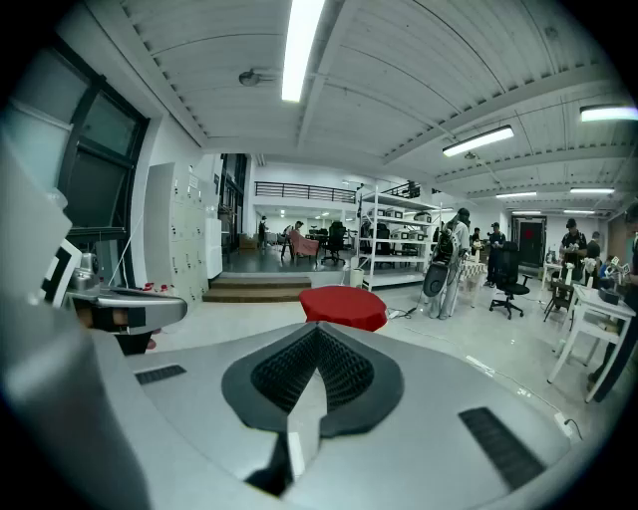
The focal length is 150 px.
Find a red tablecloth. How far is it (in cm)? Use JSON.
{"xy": [343, 307], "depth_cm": 78.5}
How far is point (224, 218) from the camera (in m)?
3.335
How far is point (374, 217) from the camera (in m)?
2.454
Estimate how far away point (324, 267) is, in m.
3.319
